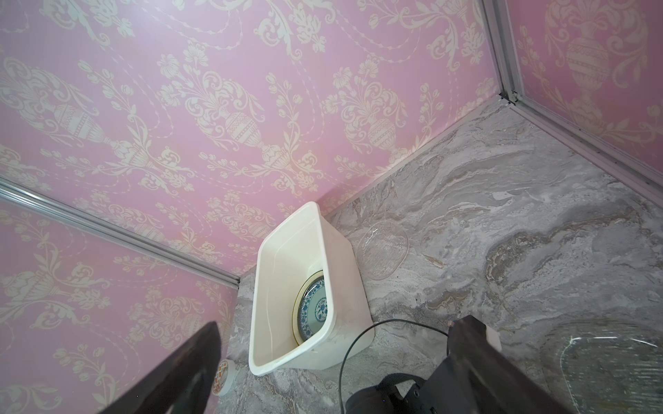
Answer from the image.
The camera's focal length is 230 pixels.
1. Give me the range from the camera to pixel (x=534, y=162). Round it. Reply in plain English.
Around 48 centimetres.
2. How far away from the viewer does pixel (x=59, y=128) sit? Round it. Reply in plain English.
Somewhere near 58 centimetres.
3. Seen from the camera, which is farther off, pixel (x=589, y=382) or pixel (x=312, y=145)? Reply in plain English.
Pixel (x=312, y=145) sits farther back.
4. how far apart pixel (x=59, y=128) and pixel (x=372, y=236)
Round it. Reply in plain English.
Best guess: 84 centimetres.
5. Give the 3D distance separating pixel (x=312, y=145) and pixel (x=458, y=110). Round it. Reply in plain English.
About 43 centimetres, straight-line.
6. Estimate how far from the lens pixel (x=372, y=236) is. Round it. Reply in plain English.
66 centimetres or so.
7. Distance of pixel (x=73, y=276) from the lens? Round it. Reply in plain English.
Roughly 68 centimetres.
